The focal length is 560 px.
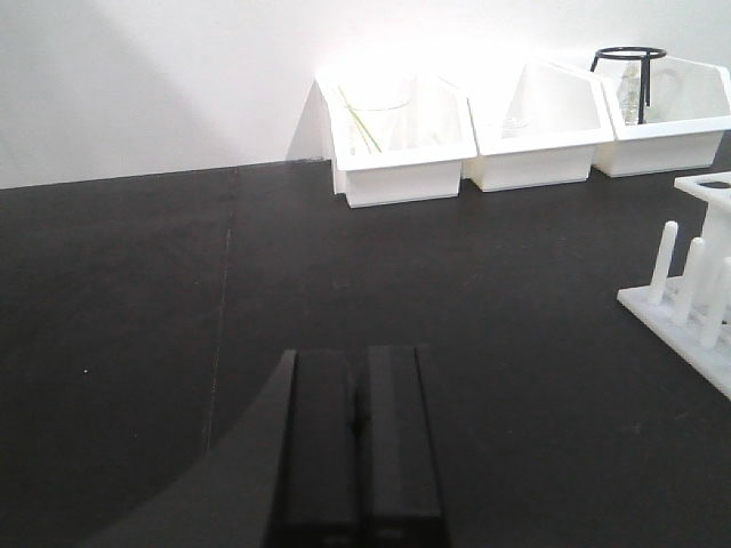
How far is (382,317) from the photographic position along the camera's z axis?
0.45 m

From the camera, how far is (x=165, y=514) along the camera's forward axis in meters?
0.07

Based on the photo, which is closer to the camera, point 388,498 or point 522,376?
point 388,498

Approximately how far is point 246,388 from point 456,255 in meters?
0.25

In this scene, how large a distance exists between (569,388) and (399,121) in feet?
1.73

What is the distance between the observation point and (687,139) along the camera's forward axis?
673 mm

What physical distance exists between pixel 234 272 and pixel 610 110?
46.1cm

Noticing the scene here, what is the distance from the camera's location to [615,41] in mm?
838

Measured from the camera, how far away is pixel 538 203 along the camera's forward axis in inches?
24.96

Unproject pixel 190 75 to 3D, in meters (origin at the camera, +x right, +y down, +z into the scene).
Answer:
(-0.222, -0.238, 0.771)

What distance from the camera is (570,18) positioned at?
0.81 meters

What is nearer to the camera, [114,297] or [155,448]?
[155,448]

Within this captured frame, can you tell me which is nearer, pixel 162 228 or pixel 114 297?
pixel 114 297

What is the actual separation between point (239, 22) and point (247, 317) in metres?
0.46

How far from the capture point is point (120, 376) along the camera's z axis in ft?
1.34

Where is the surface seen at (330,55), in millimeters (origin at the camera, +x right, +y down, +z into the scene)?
(-31, -271, 785)

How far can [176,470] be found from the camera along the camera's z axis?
328mm

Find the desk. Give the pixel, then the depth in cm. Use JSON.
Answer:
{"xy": [115, 341], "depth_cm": 44.7}
